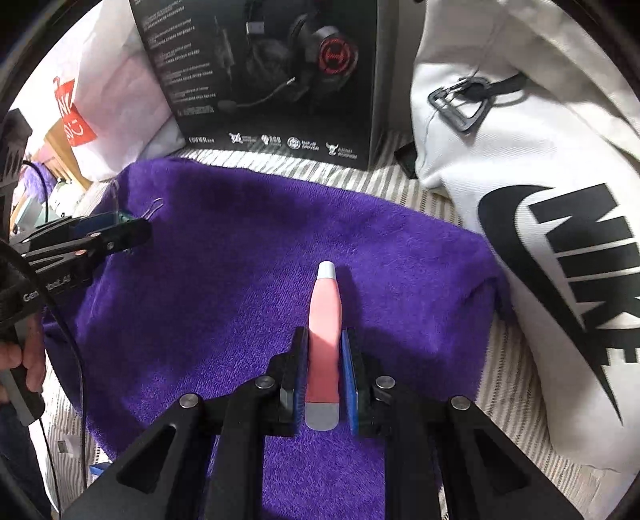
3D distance between the surface at (409, 326) and the pink tube at (325, 320):
4.8 cm
the pink tube at (325, 320) distance from lens:
12.1 cm
the towel at (240, 260) compared to the surface at (409, 326), nearer:
The surface at (409, 326)
